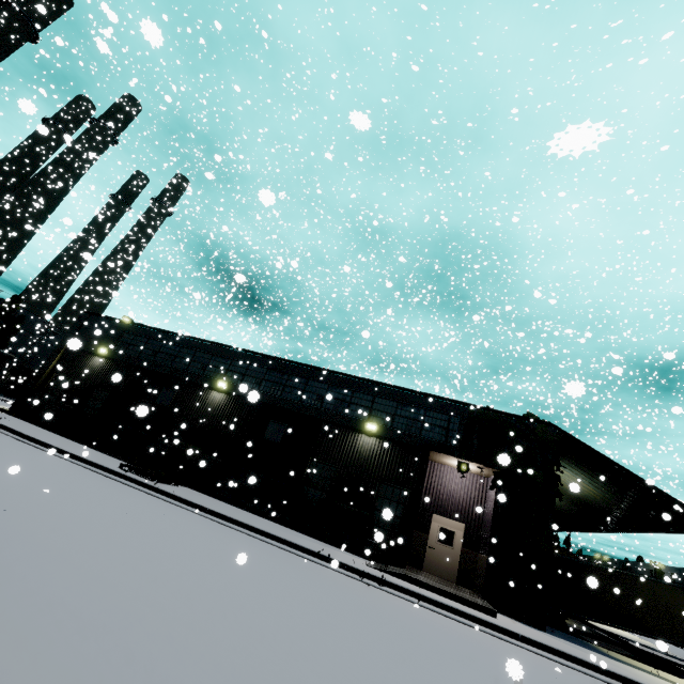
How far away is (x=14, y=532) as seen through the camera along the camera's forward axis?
16.9 ft

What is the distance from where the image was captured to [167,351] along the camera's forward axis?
865 inches

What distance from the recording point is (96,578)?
4633 mm

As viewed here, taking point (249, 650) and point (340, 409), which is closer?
point (249, 650)

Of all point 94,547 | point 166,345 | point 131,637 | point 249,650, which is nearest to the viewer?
point 131,637

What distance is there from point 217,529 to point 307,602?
5.34 metres

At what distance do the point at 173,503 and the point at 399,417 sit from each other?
34.5 ft

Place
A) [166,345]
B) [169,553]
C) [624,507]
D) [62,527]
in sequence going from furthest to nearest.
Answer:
[166,345] → [624,507] → [169,553] → [62,527]

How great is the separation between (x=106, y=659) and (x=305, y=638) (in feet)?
9.87

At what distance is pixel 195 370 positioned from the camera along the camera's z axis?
20.9m

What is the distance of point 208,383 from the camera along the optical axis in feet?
66.0

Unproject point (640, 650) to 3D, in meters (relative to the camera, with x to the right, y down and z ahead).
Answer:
(17.06, 17.61, 19.53)

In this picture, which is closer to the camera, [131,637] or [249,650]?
[131,637]

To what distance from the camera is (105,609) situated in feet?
13.0

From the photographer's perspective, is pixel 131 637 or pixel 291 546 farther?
pixel 291 546

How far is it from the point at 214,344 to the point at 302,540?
1269 cm

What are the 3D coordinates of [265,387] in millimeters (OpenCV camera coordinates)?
(-4361, 2592, 19516)

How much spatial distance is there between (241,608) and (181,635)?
1617mm

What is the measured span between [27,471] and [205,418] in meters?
9.71

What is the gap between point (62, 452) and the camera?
14469 millimetres

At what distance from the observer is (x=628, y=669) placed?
1103 cm

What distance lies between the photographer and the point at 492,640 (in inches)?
372

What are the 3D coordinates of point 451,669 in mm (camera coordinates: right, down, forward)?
(1948, 5825, 6082)
